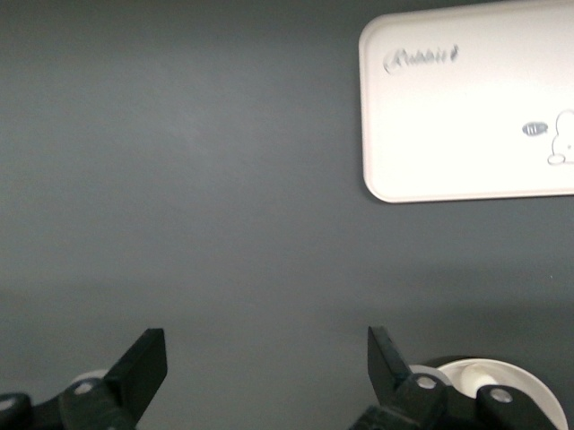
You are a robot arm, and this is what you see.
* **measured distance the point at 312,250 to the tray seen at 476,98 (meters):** 0.273
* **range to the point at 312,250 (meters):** 0.458
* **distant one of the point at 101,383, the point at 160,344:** point at 160,344
